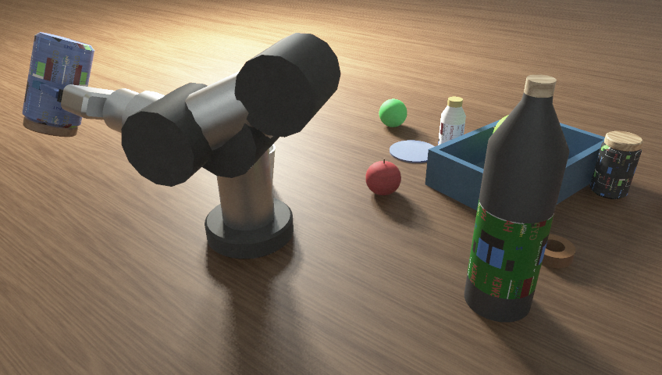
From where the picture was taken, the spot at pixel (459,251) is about 786 millimeters away.
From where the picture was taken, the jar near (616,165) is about 878 millimeters away.
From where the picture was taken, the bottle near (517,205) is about 568 millimeters away.
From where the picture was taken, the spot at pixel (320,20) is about 2269 millimeters away.
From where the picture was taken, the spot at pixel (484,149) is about 1032 millimeters away.
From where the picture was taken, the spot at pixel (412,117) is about 1263 millimeters away.
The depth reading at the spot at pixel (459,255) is 776 millimeters.
